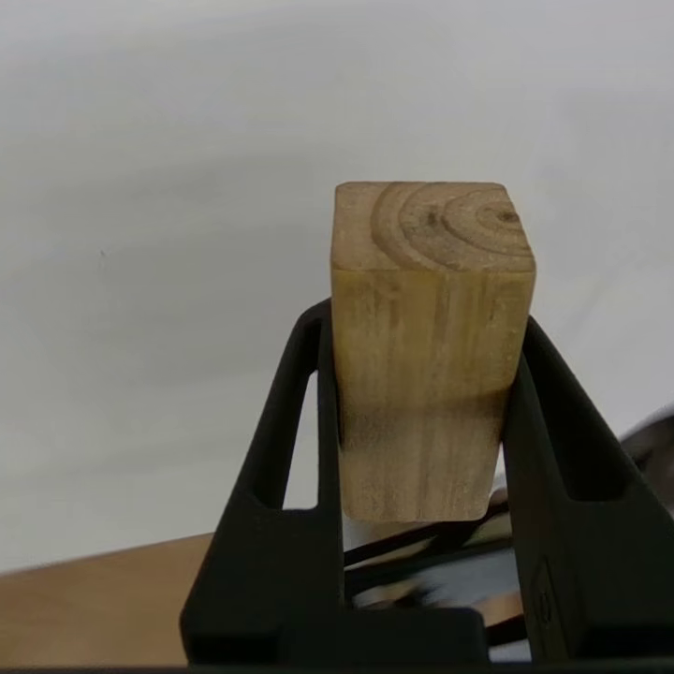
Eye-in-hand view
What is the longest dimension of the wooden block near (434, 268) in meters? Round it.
0.06 metres
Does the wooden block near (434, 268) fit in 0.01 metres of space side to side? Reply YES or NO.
NO
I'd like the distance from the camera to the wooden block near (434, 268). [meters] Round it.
0.09 metres
